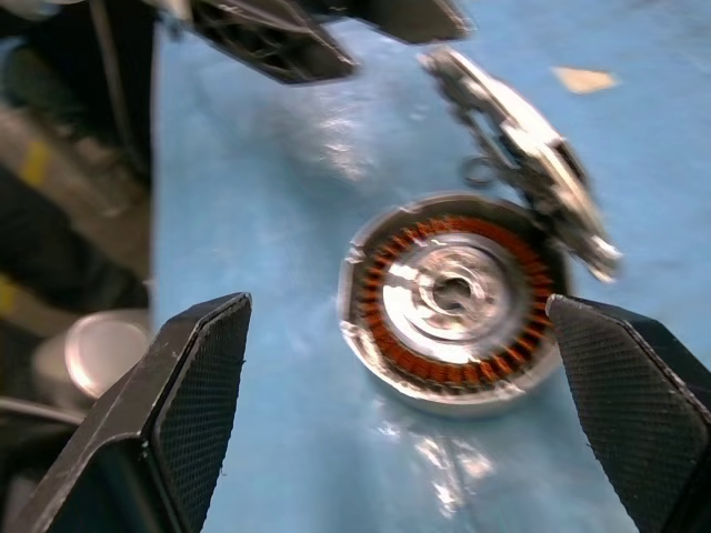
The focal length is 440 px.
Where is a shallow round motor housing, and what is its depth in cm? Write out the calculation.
Location: (450, 277)
Edges: (438, 413), (465, 193)
Size in the image = sqrt((465 - 438)**2 + (413 - 193)**2) = 222 px
Physical size ~ 9.2 cm
Distance from the camera = focal length * physical size / size in the image = 440 * 9.2 / 222 = 18.2 cm
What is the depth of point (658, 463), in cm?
6.6
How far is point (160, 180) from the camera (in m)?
0.292
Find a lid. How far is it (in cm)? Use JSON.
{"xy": [517, 138], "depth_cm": 14.0}
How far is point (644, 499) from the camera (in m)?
0.070
